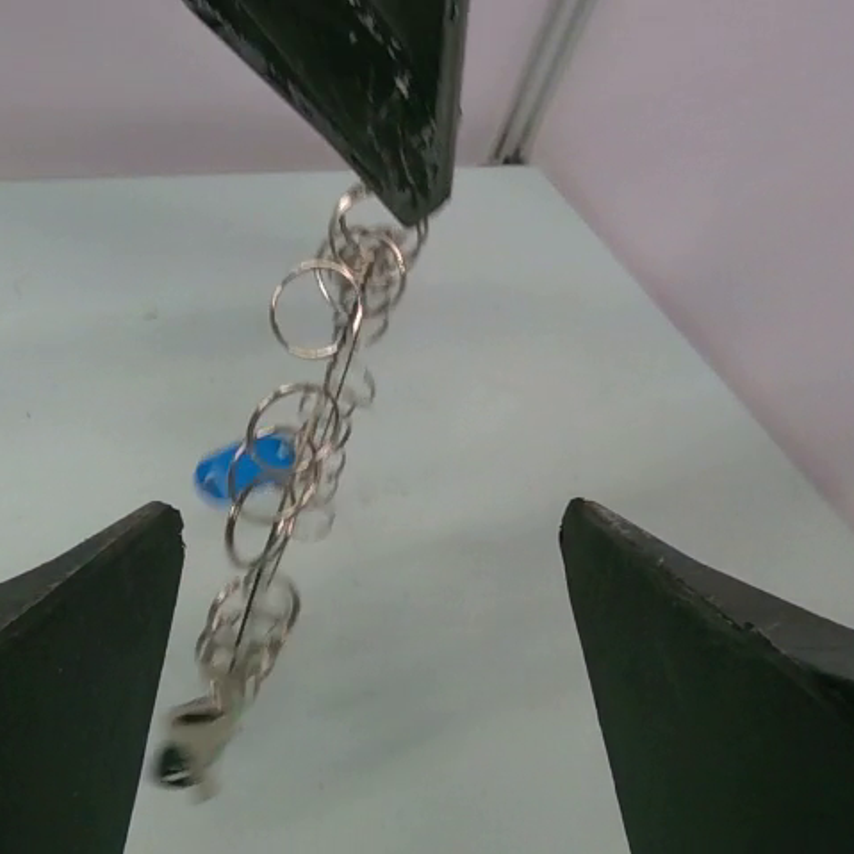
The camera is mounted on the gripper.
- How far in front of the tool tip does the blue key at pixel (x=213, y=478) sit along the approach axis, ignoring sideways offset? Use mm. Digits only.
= 191
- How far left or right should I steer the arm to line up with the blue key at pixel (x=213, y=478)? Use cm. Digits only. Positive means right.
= -9.8
